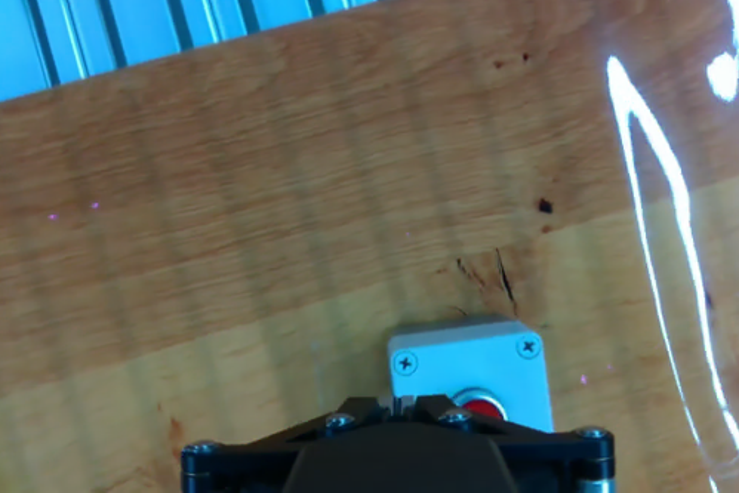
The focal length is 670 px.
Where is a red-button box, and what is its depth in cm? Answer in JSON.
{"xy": [464, 378], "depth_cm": 32.1}
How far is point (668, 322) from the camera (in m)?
0.412
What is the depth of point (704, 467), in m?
0.414
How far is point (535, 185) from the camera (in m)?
0.408
